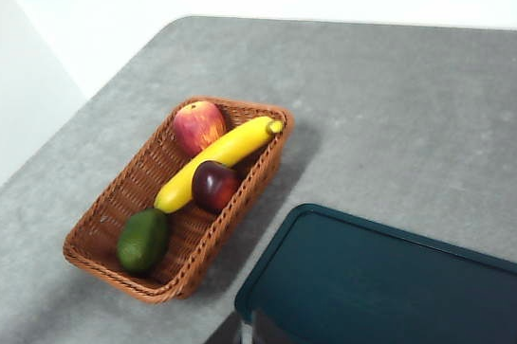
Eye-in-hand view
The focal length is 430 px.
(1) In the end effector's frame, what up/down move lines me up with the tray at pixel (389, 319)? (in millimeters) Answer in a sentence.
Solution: The gripper's vertical error to the tray at pixel (389, 319), expressed in its own frame, is 160 mm down.
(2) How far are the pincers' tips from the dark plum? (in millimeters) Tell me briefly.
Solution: Distance from the fingertips to the dark plum: 378 mm.
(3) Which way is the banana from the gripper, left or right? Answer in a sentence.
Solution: Relative to the end effector, the banana falls on the left.
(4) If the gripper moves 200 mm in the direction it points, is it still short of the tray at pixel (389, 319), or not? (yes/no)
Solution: yes
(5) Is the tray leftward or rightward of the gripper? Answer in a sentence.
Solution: To line up with the tray, the gripper must shift right.
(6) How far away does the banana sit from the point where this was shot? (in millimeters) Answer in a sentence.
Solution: Relative to the camera, the banana sits at a depth of 532 mm.
